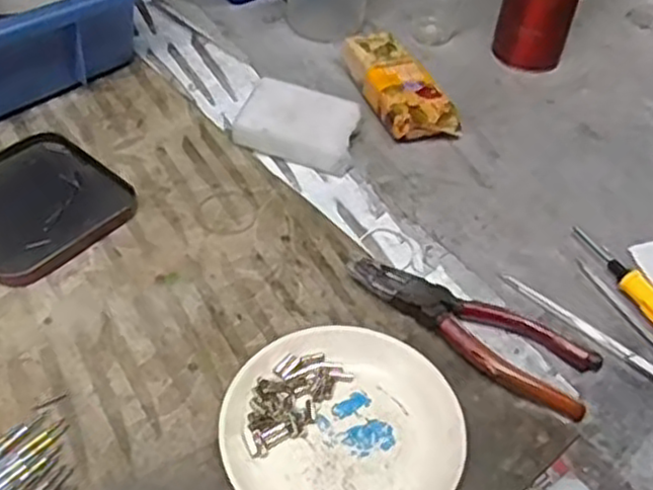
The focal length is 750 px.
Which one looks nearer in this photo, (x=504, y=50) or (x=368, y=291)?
(x=368, y=291)

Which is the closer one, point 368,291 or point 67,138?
point 368,291

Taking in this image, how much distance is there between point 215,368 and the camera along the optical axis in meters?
0.415

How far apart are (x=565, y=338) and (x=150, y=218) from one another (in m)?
0.266

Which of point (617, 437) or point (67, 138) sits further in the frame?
point (67, 138)

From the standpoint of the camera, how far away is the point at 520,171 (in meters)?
0.542

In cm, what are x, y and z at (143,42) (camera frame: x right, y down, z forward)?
(-14.8, -16.3, 60.6)

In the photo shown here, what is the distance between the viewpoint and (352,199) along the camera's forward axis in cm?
51.0

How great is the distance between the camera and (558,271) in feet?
1.579

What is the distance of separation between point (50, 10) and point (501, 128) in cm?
33.0

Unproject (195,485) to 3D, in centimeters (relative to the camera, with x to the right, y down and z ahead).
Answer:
(-6.4, 11.7, 36.8)

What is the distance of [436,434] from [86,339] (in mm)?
198

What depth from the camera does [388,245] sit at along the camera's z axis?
48.5 centimetres

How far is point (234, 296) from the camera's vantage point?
44.8cm

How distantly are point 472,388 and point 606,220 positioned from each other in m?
0.176

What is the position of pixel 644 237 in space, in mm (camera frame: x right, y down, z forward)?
(211, -5, 503)

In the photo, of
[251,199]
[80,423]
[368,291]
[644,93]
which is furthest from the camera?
[644,93]

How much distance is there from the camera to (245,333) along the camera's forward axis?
432 millimetres

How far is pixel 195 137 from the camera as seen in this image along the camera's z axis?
1.760 feet

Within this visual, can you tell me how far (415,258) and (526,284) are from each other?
71 mm

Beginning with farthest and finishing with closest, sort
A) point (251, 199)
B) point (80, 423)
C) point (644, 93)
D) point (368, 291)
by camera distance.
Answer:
point (644, 93)
point (251, 199)
point (368, 291)
point (80, 423)

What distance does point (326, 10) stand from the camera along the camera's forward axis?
637mm

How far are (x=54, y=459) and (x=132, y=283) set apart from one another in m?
0.115
